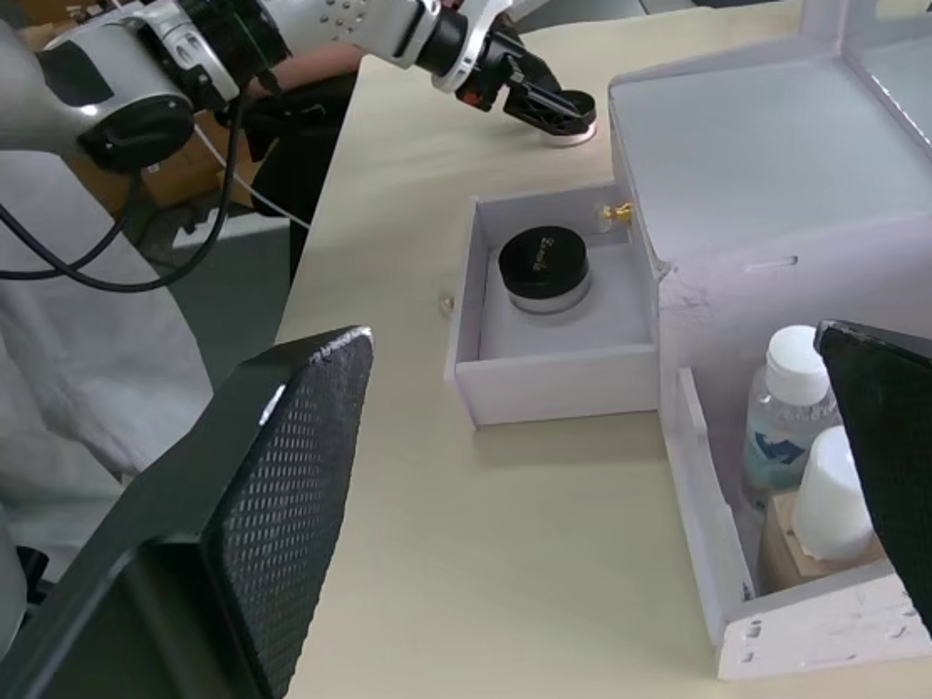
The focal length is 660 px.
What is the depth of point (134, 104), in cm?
36.7
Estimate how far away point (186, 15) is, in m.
0.385
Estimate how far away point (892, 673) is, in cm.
25.4
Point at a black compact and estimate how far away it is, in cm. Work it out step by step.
Location: (545, 270)
Edge pixels: (503, 278), (587, 262)
Apparent span = √((587 − 503)² + (278 − 262)²) = 86 px
Real span ≈ 4.9 cm
Depth = focal length × real span / apparent span = 660 × 4.9 / 86 = 37.6 cm
